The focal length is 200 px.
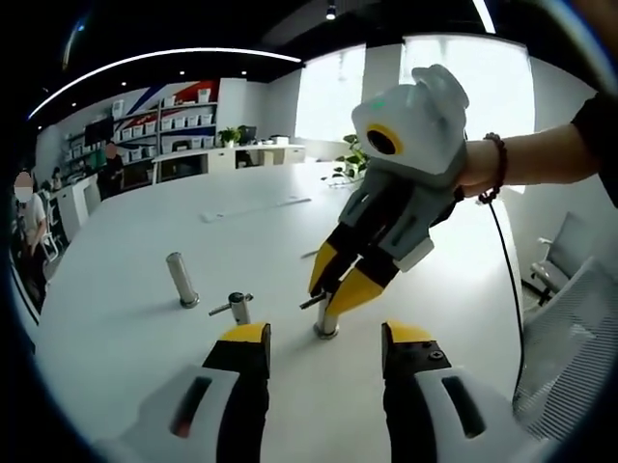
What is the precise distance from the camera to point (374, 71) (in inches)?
89.82

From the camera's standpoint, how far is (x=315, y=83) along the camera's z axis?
339.8 centimetres

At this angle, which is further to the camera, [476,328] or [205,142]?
[205,142]

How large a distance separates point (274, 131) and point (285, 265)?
5385 millimetres

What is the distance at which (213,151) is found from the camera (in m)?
2.373

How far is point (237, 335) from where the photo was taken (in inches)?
3.43

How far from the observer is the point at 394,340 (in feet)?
0.279

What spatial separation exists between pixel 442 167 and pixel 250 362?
0.487 ft

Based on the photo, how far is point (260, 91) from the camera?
444.8cm

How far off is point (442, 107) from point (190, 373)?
0.178 meters

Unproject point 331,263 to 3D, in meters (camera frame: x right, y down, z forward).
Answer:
(0.008, 0.024, 0.169)

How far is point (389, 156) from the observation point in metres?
0.130

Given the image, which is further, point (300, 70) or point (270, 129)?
point (270, 129)

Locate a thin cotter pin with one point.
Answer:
(311, 302)

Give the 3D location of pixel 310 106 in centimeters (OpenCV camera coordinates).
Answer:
(-24.5, -269.0, 367.6)

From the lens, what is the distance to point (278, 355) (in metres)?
0.165

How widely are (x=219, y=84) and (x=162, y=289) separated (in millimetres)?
5819

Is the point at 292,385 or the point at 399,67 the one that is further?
the point at 399,67
